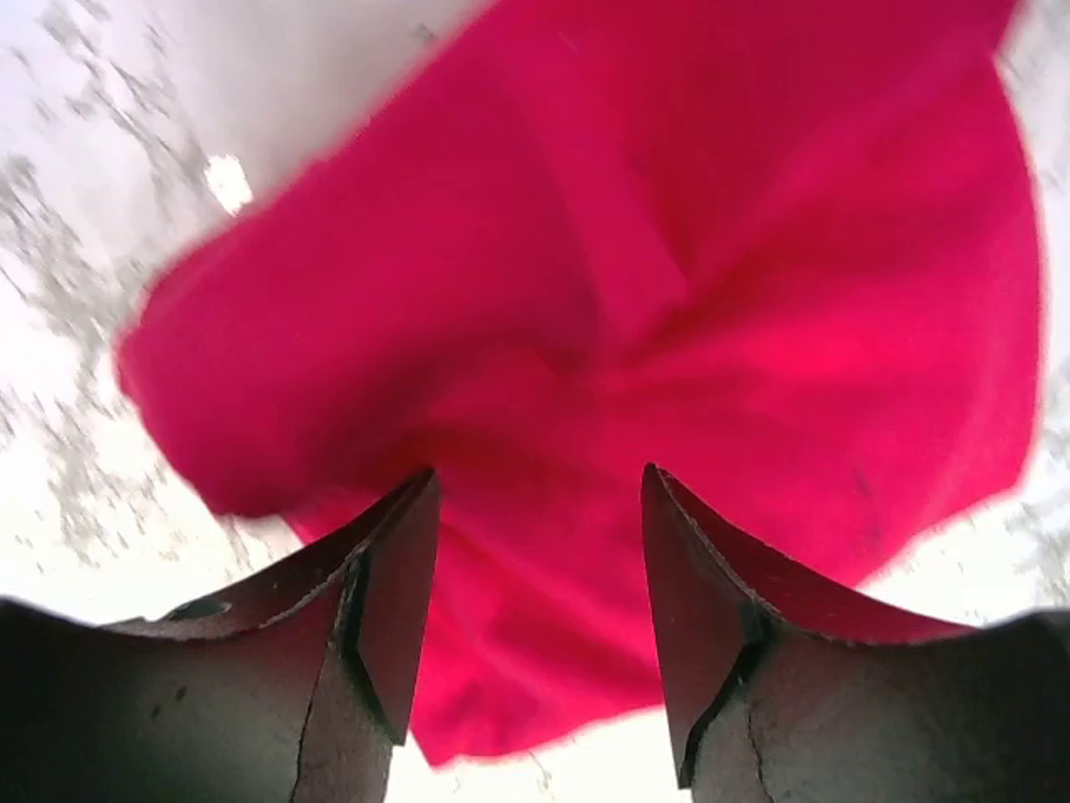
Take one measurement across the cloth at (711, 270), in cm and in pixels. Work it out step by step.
Actual size ≈ 19.1 cm
Opposite edges: (300, 534), (1000, 86)
Apparent size = √((1000 - 300)² + (534 - 86)²) = 831 px
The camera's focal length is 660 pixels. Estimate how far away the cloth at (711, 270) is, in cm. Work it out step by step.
Depth = focal length · actual size / apparent size = 660 · 19.1 / 831 = 15.2 cm
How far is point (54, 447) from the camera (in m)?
0.173
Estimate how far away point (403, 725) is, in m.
0.111
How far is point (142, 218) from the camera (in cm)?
15.1
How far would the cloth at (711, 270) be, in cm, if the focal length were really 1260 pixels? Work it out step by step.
Depth = focal length · actual size / apparent size = 1260 · 19.1 / 831 = 29.0 cm
